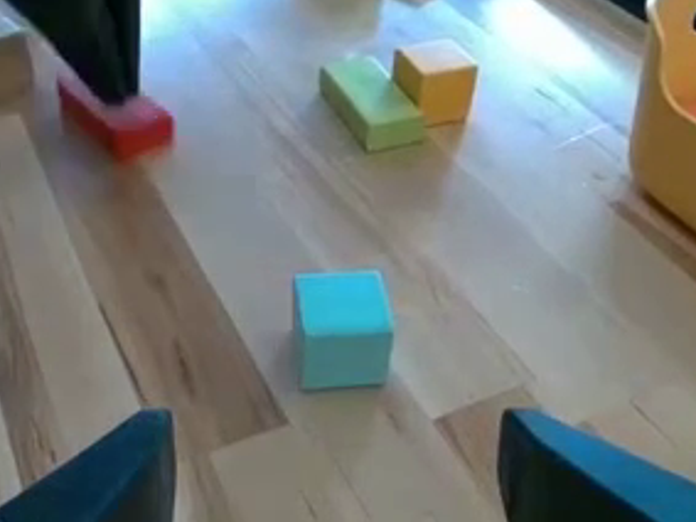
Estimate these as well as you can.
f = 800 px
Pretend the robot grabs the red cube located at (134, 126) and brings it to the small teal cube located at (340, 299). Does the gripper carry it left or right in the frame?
right
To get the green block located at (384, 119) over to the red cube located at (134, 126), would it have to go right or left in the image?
left
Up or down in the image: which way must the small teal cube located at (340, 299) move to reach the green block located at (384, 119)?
up
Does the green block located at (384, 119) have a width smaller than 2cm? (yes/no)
no
